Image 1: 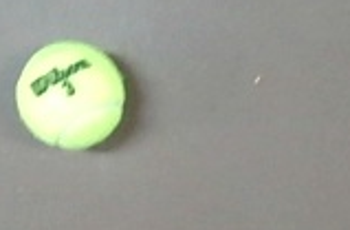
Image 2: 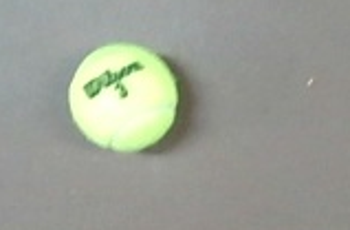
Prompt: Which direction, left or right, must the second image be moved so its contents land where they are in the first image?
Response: Left.

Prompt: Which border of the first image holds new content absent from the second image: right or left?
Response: Right.

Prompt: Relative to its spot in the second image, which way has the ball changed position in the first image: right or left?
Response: Left.

